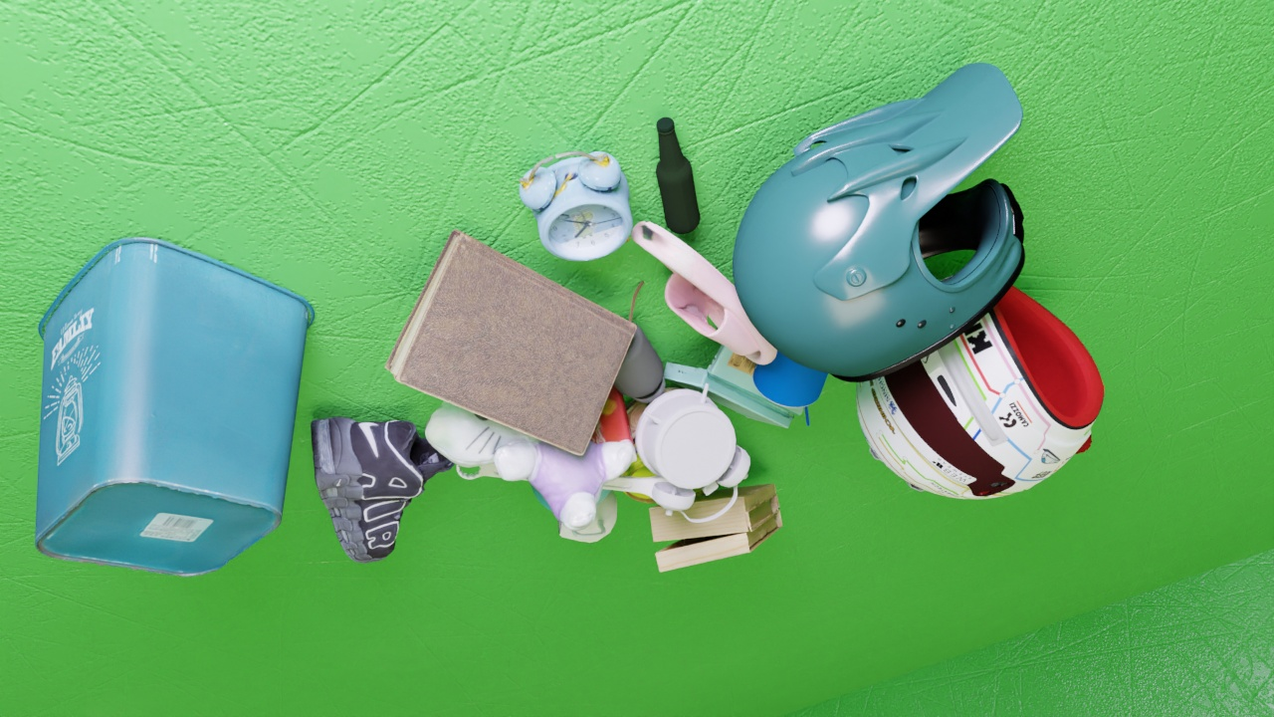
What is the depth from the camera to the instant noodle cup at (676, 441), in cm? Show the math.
Edges: (682, 388), (682, 492)
Actual span across the view ~ 12.9 cm
Apparent span = 492 - 388 = 104 px
Focal length ~ 910 px
Depth = focal length * actual span / apparent span = 910 * 12.9 / 104 = 112.9 cm
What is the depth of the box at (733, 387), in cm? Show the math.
Edges: (665, 364), (791, 422)
Actual span across the view ~ 16.7 cm
Apparent span = sqrt((791 - 665)**2 + (422 - 364)**2) = 139 px
Depth = focal length * actual span / apparent span = 910 * 16.7 / 139 = 109.3 cm
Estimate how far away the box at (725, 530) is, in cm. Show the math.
Edges: (652, 540), (781, 512)
Actual span across the view ~ 17.8 cm
Apparent span = sqrt((781 - 652)**2 + (540 - 512)**2) = 132 px
Depth = focal length * actual span / apparent span = 910 * 17.8 / 132 = 122.7 cm
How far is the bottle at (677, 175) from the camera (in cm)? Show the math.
Edges: (663, 117), (686, 233)
Actual span across the view ~ 10.3 cm
Apparent span = sqrt((686 - 663)**2 + (233 - 117)**2) = 118 px
Depth = focal length * actual span / apparent span = 910 * 10.3 / 118 = 79.4 cm
